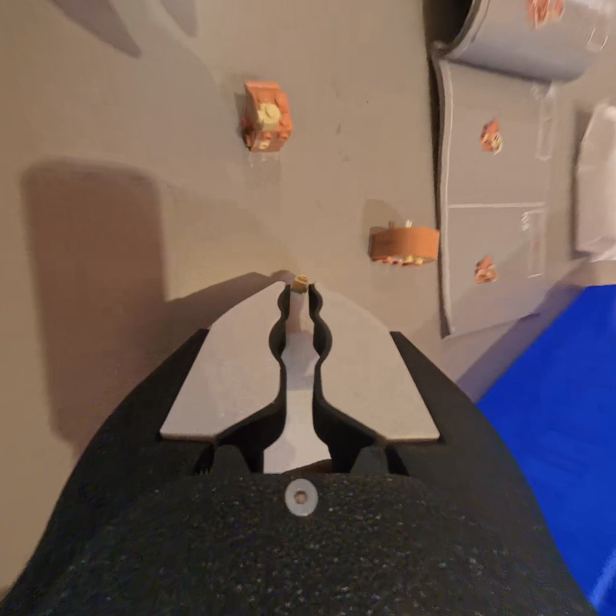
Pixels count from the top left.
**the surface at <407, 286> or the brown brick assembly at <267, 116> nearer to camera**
the brown brick assembly at <267, 116>

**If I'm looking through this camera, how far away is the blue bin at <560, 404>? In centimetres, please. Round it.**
20 cm

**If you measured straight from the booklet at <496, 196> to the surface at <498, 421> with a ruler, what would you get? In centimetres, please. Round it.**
17 cm

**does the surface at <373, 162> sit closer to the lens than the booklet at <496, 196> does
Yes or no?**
yes

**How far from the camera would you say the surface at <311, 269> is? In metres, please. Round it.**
0.16 m

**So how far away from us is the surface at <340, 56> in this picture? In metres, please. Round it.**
0.16 m

